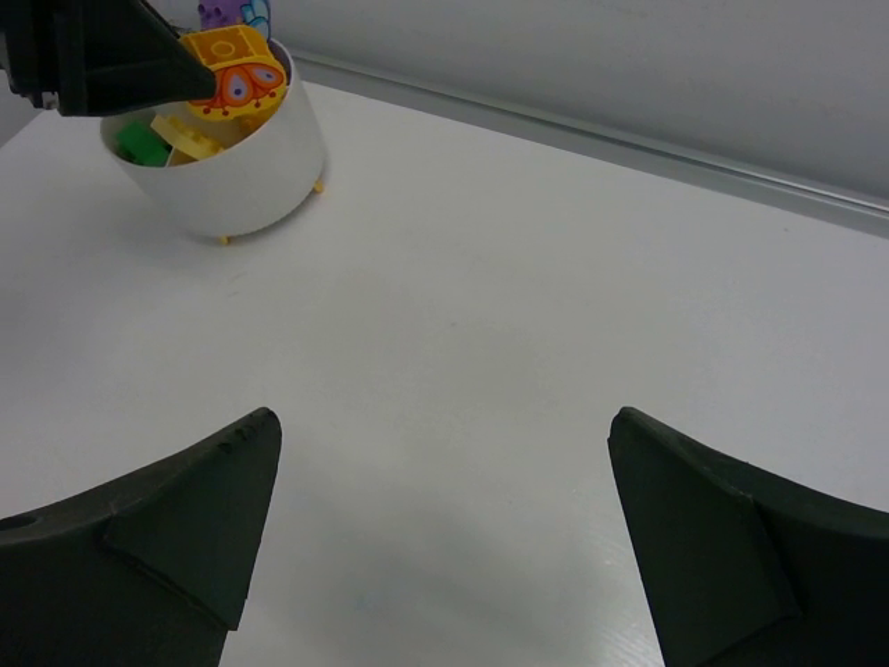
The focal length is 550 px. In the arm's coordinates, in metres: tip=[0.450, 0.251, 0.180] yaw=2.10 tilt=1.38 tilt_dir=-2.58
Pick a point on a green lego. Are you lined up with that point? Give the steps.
Green lego: pixel (140, 146)
Going straight down, the gripper lands at: (488, 547)
Error right in the picture: about -0.234 m
Error up in the picture: about 0.268 m
Picture right, in the arm's axes = (cos(yaw), sin(yaw)) = (cos(2.10), sin(2.10)) = (-0.505, 0.863)
Picture up, in the arm's axes = (-sin(yaw), cos(yaw)) = (-0.863, -0.505)
Move = error right * picture right + error up * picture up = -0.234 * (-0.505, 0.863) + 0.268 * (-0.863, -0.505) = (-0.113, -0.337) m
Target = tip + move = (0.450, 0.251) + (-0.113, -0.337) = (0.337, -0.086) m
Distance to move = sqrt((-0.113)^2 + (-0.337)^2) = 0.355 m
Lined up (within 0.02 m)? 0.355 >= 0.02, so no
